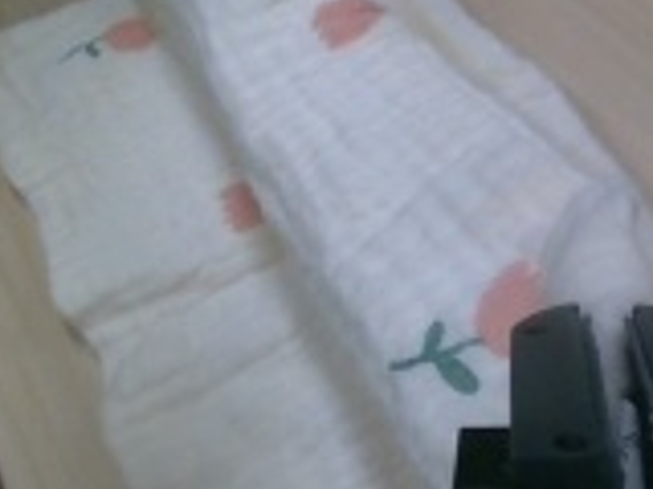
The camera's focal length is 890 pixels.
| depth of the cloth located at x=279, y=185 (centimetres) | 20.4 |
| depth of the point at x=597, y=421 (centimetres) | 7.4 |
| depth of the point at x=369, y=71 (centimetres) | 20.3 |
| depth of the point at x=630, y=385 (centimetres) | 9.1 |
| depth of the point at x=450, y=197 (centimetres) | 16.6 |
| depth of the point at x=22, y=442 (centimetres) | 21.7 |
